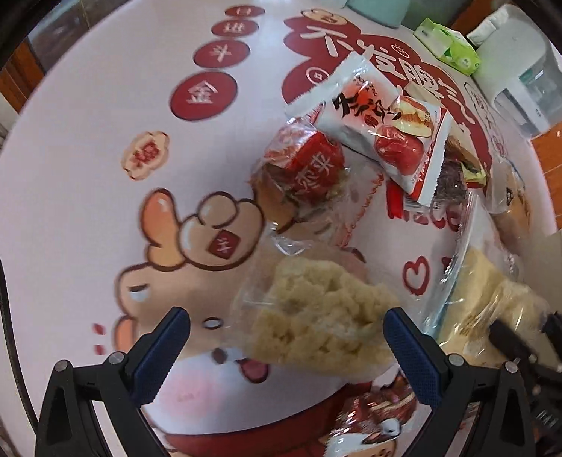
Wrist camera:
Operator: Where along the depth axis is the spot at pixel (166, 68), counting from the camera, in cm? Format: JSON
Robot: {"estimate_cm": 17.0}
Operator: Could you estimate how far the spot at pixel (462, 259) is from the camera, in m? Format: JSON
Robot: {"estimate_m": 0.139}
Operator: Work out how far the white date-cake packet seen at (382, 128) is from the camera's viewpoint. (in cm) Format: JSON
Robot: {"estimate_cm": 14.7}
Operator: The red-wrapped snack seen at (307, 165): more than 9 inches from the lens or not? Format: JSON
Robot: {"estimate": false}
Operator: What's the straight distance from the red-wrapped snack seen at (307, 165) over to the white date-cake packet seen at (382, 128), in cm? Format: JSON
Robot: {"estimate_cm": 7.1}
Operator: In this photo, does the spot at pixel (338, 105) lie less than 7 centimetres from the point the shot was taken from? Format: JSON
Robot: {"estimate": false}
